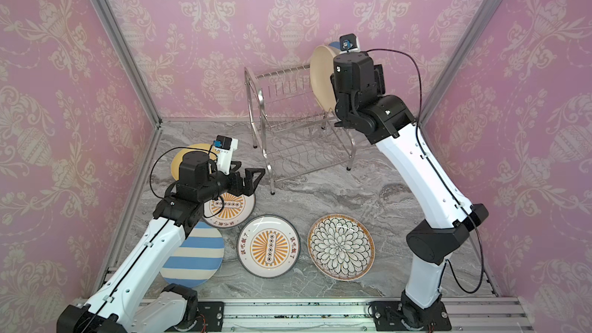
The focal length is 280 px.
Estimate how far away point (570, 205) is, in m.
0.646
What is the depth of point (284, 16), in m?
0.916
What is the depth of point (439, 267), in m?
0.542
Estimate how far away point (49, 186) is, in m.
0.700
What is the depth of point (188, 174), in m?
0.573
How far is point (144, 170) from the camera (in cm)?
111.3
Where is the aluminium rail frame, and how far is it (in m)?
(245, 327), 0.743 m
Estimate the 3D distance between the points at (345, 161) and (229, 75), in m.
0.564
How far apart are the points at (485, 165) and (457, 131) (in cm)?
17.4
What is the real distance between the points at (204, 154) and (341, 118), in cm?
30.6
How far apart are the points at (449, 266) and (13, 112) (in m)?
1.205
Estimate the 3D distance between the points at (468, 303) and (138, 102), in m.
1.330
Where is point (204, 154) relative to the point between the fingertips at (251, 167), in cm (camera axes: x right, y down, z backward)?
-9.2, -4.2, 15.6
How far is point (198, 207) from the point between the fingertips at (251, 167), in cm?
22.7
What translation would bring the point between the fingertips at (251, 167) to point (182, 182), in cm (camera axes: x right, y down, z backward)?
-13.2, 1.7, 18.6
